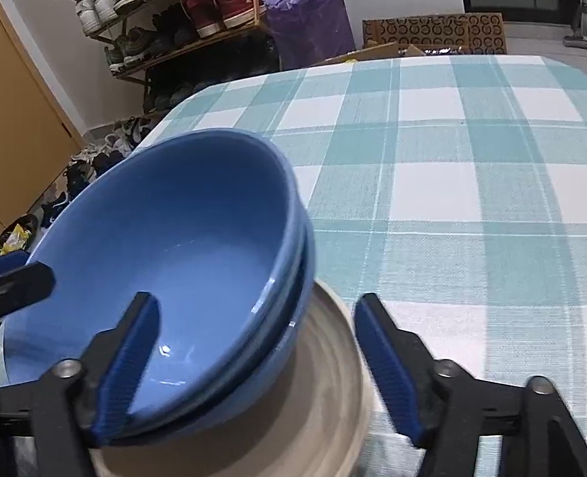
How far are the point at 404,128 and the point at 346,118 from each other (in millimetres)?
76

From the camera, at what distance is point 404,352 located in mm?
88

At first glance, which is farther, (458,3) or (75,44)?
(75,44)

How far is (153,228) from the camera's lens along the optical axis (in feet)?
0.72

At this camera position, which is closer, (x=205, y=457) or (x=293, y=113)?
(x=205, y=457)

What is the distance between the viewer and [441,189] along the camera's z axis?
281 mm

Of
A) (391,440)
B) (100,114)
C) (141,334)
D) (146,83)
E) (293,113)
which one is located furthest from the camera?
(100,114)

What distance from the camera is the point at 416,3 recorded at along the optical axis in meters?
0.92

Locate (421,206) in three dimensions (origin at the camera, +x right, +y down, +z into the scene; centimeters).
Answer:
(10.6, -2.5, 27.6)

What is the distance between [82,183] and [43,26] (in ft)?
3.41

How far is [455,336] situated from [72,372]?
20.4cm

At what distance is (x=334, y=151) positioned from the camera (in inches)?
14.13

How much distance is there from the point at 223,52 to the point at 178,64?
0.704ft

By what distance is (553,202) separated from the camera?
9.14 inches

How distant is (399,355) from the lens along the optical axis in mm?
87

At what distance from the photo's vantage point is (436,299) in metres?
0.22

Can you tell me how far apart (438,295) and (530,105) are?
27.3cm

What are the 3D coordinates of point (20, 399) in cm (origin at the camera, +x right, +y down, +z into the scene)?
(-6.5, 4.2, 6.0)

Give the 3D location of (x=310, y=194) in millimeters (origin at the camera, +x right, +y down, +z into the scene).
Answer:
(16, -40, 325)

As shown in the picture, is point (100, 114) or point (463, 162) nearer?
point (463, 162)

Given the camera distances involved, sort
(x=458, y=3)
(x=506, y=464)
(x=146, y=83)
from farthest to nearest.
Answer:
(x=146, y=83) > (x=458, y=3) > (x=506, y=464)

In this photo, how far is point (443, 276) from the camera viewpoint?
0.23 m

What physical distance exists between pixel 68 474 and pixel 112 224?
19.2 cm
